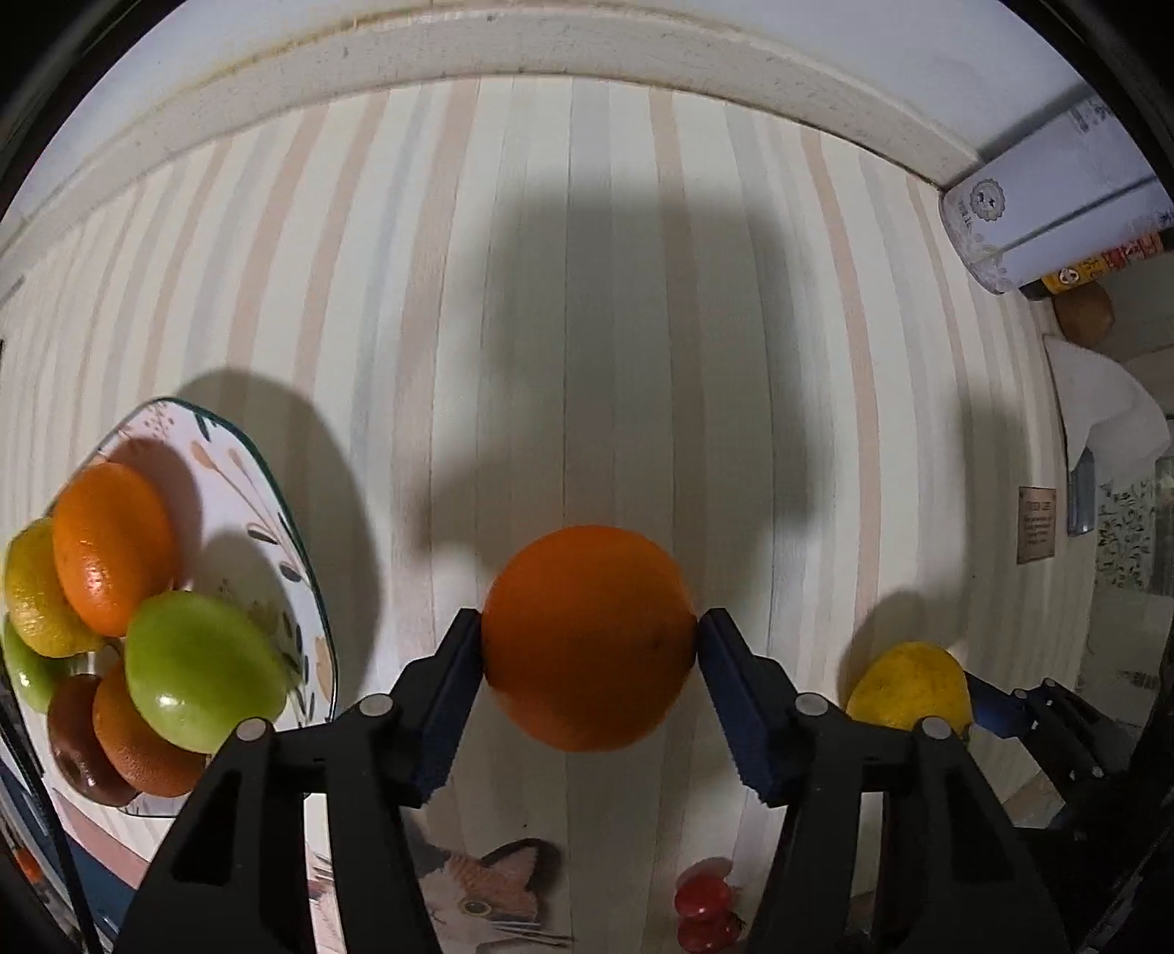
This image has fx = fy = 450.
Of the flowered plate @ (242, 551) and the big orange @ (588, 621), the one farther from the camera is the flowered plate.
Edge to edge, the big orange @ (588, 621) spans 5 cm.
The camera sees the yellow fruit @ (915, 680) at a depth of 12 cm.
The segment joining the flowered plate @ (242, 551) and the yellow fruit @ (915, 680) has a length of 25 cm.
